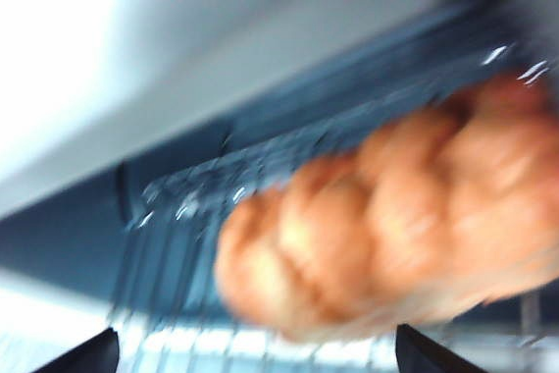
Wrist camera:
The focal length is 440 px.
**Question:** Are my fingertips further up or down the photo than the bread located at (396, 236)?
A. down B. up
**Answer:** A.

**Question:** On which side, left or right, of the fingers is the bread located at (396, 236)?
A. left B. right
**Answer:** B.

